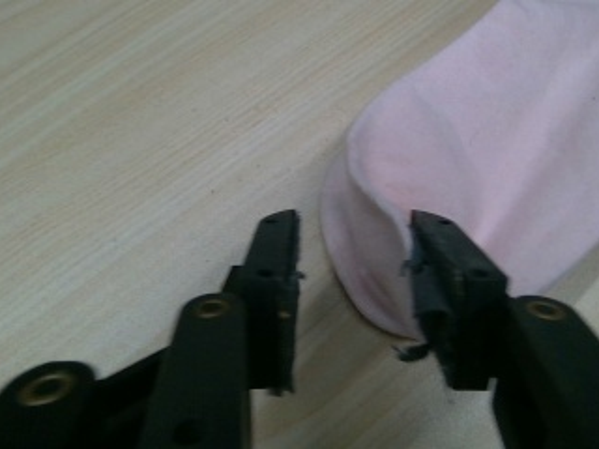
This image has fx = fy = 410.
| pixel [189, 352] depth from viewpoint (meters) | 0.062 |
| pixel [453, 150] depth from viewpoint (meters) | 0.110 |
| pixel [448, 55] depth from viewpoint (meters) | 0.126 |
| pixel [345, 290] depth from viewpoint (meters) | 0.123 |
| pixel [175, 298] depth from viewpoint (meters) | 0.125 |
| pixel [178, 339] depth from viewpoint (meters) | 0.065 |
